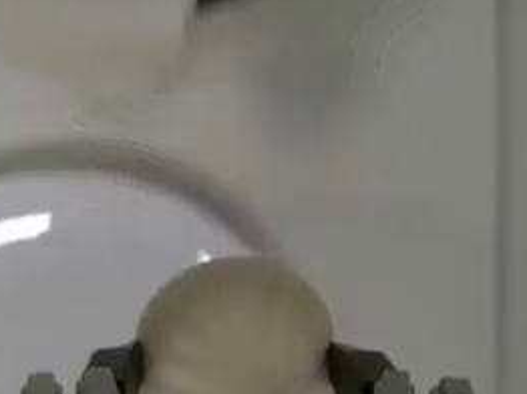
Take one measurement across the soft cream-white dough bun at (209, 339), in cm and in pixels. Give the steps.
Physical size ≈ 6.7 cm
Endpoints: (139, 339), (330, 339)
Size in pixels = 330 − 139 = 191 px
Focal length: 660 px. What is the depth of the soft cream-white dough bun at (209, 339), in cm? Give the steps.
Distance from the camera = focal length × physical size ÷ size in pixels = 660 × 6.7 ÷ 191 = 23.2 cm
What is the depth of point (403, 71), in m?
0.483
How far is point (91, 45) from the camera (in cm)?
24.9
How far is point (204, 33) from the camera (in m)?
0.457
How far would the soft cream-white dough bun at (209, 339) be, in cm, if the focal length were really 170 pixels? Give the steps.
Distance from the camera = focal length × physical size ÷ size in pixels = 170 × 6.7 ÷ 191 = 6.0 cm
